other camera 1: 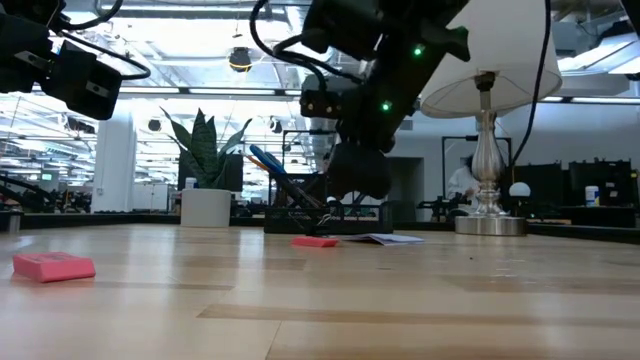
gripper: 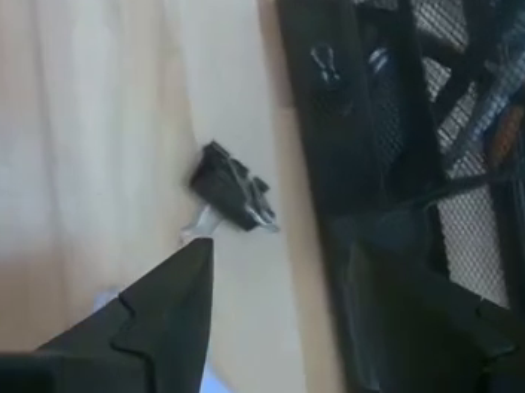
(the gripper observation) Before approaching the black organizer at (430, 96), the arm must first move 3.2 inches right and 0.3 inches up.
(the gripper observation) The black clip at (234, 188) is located 2.7 inches from the end effector's fingertips.
